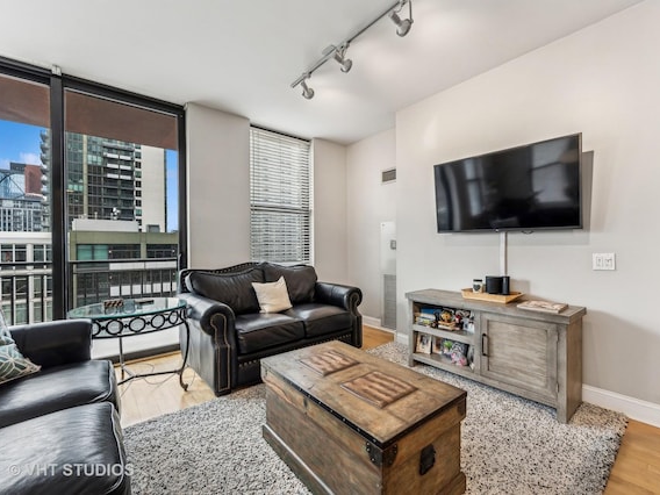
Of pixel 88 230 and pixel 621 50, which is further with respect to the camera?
pixel 88 230

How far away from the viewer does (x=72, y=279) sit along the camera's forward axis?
9.81 feet

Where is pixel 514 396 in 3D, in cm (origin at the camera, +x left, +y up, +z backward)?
(-136, -110, -225)

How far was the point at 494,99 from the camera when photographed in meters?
2.69

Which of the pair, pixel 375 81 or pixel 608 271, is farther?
pixel 375 81

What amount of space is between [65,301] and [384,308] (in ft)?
11.0

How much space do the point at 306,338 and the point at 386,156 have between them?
8.62 ft

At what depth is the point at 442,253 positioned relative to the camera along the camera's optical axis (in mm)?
3083

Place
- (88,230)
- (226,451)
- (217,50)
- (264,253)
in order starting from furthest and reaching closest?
(264,253), (88,230), (217,50), (226,451)

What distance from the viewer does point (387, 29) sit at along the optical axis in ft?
7.24

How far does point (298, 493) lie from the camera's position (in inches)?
57.0

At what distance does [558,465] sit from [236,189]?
143 inches

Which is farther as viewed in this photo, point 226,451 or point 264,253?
point 264,253

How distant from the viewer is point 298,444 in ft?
5.11

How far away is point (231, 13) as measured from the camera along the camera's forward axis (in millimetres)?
2081

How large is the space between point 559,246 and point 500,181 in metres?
0.67

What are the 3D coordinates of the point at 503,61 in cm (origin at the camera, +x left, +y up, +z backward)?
(-147, 157, -257)

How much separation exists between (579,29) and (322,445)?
318 centimetres

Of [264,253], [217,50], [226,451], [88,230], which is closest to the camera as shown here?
[226,451]

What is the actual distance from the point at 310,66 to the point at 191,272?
7.27 feet

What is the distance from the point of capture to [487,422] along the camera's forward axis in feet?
6.44

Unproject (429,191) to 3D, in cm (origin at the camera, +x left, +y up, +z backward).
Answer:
(-104, 59, -321)

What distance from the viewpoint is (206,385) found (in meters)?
2.59
